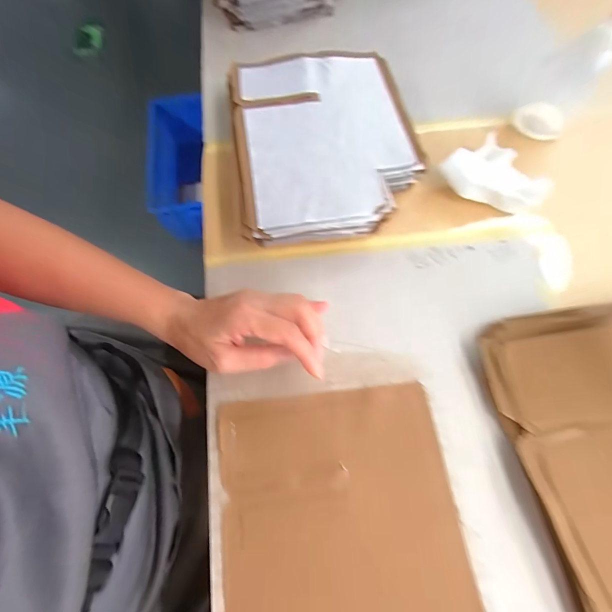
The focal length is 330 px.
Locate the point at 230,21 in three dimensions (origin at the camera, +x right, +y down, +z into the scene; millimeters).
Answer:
(-111, -420, 480)

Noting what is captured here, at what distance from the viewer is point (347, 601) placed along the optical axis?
0.825 ft

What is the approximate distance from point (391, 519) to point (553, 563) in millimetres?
122

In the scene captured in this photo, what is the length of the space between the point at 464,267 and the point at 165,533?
0.395m

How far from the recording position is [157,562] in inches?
11.66

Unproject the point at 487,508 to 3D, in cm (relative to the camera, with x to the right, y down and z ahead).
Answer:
(14.9, 16.7, 26.8)

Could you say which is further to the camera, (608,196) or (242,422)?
(608,196)

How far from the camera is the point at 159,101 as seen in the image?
3.738 feet

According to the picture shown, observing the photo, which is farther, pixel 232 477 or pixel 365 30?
pixel 365 30

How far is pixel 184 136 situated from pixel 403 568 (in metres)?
1.242

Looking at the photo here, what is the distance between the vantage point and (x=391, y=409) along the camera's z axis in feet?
0.964

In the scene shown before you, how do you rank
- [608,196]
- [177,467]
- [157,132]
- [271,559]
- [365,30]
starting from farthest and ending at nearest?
[157,132], [365,30], [608,196], [177,467], [271,559]

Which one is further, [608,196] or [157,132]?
[157,132]

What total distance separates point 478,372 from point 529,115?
1.081 feet

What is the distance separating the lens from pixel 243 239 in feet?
1.187

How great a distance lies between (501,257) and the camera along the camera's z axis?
0.351 metres

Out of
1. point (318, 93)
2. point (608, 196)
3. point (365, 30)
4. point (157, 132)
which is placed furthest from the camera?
point (157, 132)

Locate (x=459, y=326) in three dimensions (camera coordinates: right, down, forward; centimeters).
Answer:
(15.5, 2.1, 32.8)

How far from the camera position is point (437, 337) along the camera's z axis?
32.6cm

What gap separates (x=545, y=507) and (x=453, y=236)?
0.257 meters

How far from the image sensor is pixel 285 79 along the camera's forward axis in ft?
1.290

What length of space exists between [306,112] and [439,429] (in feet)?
1.163

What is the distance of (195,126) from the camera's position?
3.623ft
